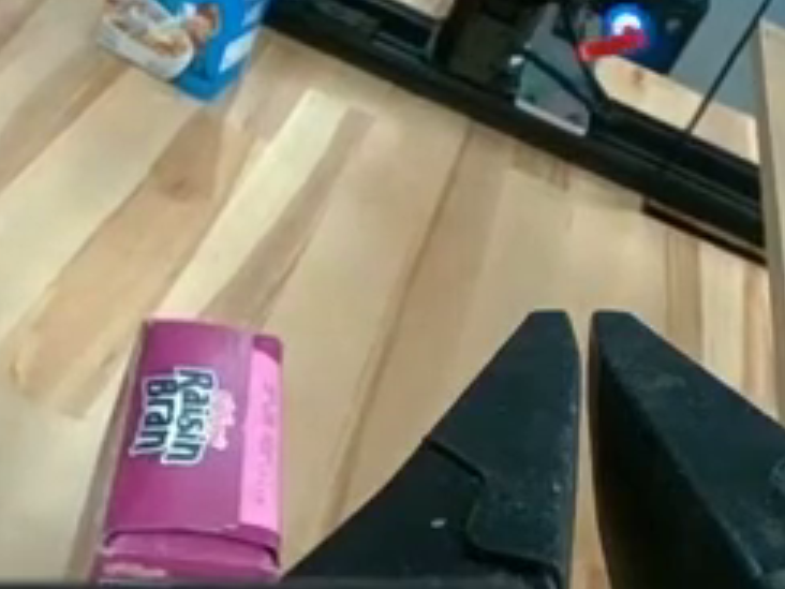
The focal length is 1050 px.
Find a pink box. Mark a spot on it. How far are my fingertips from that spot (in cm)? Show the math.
Where the fingertips would meet: pixel (601, 363), depth: about 10.9 cm
Pink box: pixel (204, 452), depth: about 25.2 cm
Forward = object depth - fingertip depth = 25.2 - 10.9 = 14.3 cm
Right of the fingertips: about -8.2 cm
Down from the fingertips: about 4.6 cm
Distance = sqrt(forward^2 + right^2 + down^2) = sqrt(14.3^2 + (-8.2)^2 + 4.6^2) = 17.1 cm
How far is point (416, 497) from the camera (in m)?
0.067
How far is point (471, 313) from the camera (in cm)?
52.9
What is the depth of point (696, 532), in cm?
6.6
